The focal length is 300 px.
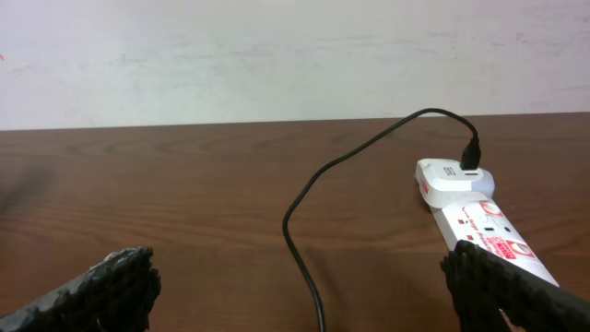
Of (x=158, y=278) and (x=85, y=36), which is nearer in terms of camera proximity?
(x=158, y=278)

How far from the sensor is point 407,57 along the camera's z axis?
0.540 m

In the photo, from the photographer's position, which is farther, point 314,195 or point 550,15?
point 550,15

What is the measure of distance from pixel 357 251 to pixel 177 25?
0.499 metres

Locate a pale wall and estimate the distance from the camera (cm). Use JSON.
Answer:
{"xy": [276, 55], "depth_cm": 55.9}

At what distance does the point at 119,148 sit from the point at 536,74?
793mm

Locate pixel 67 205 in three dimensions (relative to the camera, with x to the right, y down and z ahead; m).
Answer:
(-0.330, 0.059, 0.435)

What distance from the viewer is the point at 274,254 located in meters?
0.318

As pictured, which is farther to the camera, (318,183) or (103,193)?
(103,193)

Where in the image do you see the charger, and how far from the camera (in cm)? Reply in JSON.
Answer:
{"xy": [289, 241], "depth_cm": 33.2}

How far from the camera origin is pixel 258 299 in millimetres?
275

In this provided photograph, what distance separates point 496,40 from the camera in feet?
1.676

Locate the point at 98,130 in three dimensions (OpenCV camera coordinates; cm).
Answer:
(-44.7, -7.9, 68.3)

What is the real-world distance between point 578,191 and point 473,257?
0.402 meters

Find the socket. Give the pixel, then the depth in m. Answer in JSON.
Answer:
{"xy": [479, 221], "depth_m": 0.299}

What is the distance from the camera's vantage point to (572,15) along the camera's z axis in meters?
0.481

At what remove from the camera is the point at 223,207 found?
0.395 meters

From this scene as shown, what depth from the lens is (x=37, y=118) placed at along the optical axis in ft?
2.214

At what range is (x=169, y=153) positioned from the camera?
547 millimetres

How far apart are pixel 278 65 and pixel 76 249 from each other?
1.406 ft
